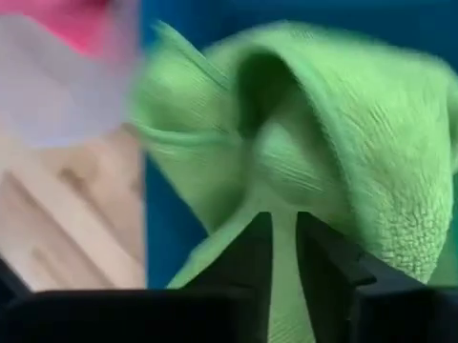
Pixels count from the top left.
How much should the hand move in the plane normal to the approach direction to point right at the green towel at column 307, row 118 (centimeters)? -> It's 0.7 cm right and 3.5 cm up.
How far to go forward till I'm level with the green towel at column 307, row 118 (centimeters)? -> 1.2 cm or so.
